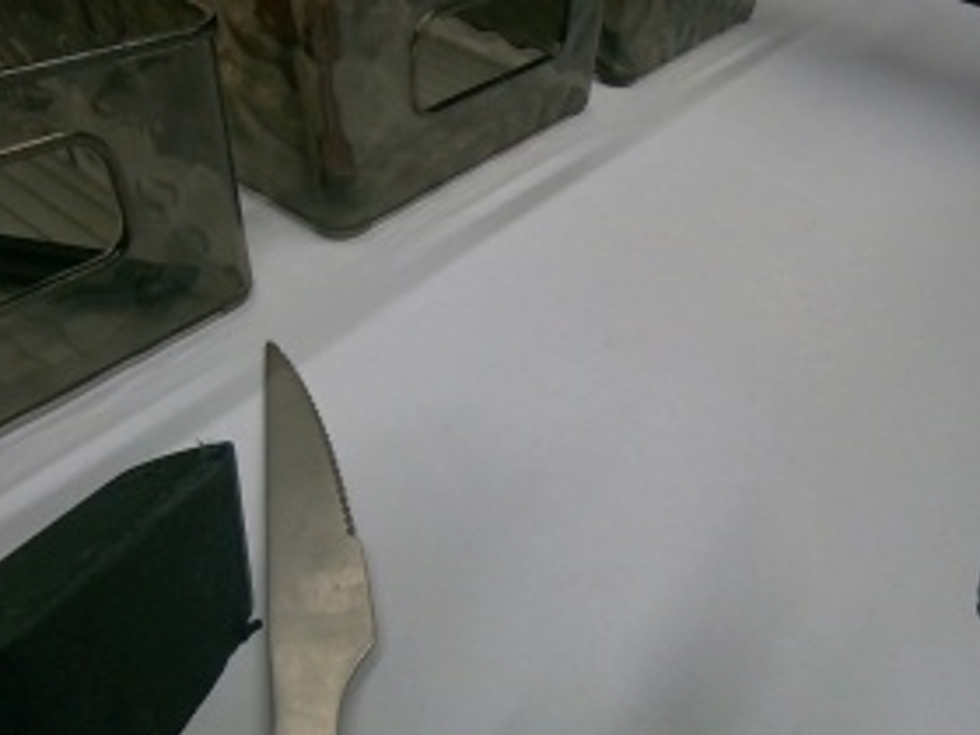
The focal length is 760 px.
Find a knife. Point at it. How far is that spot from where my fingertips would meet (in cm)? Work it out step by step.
Where the fingertips would meet: at (610, 471), depth ~ 11.4 cm
Knife: at (320, 624), depth ~ 15.6 cm
Forward = object depth - fingertip depth = 15.6 - 11.4 = 4.2 cm
Right of the fingertips ~ -5.6 cm
Down from the fingertips ~ 3.4 cm
Straight-line distance = sqrt(forward**2 + right**2 + down**2) = sqrt(4.2**2 + (-5.6)**2 + 3.4**2) = 7.8 cm
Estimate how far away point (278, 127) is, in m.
0.229
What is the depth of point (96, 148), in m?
0.163
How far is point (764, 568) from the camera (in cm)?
18.2
